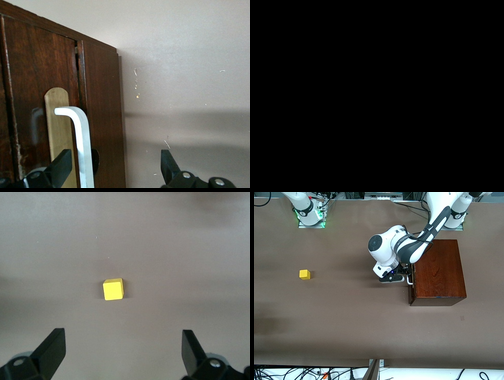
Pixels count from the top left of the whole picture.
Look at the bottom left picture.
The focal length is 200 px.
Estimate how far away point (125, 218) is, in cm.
56.7
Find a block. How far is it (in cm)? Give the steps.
Location: (113, 290)
Endpoints: (112, 278), (114, 299)
Size in pixels = sqrt((114 - 112)^2 + (299 - 278)^2) = 21 px
Actual size: about 6.1 cm
Depth = focal length * actual size / size in pixels = 200 * 6.1 / 21 = 58.1 cm
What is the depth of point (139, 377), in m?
0.645
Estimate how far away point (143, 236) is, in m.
0.574
